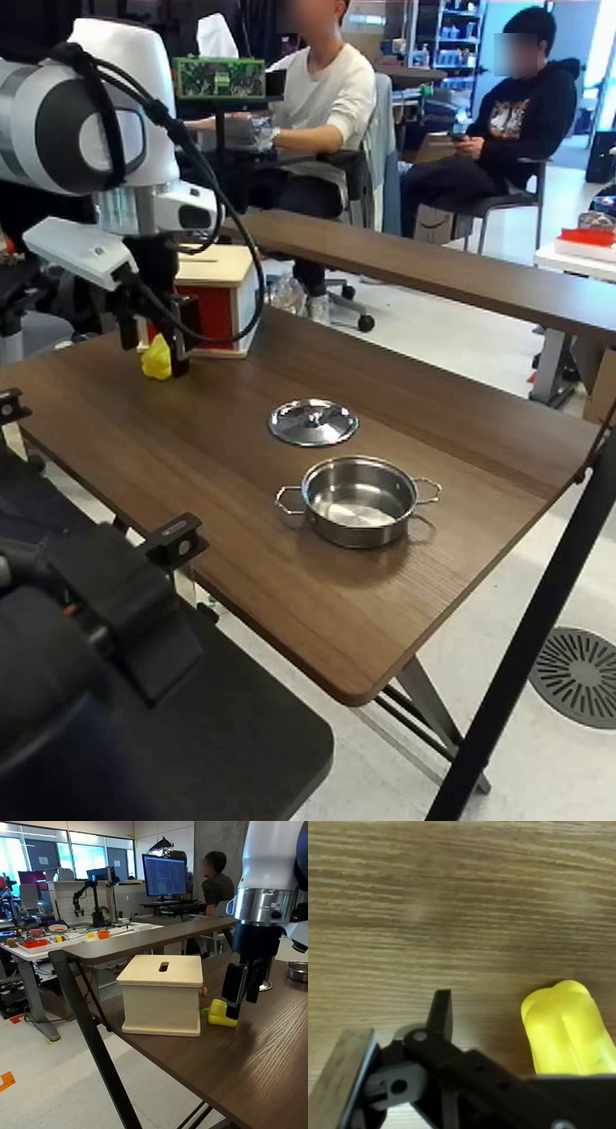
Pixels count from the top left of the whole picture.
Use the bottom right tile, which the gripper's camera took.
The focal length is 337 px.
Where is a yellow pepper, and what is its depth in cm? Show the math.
Location: (570, 1032)
Edge pixels: (530, 1043), (604, 1024)
Apparent size = √((604 − 530)² + (1043 − 1024)²) = 76 px
Actual size ≈ 4.0 cm
Depth = focal length × actual size ÷ apparent size = 337 × 4.0 ÷ 76 = 17.7 cm
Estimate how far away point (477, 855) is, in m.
0.168
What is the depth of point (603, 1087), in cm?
9.2
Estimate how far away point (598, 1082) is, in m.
0.094
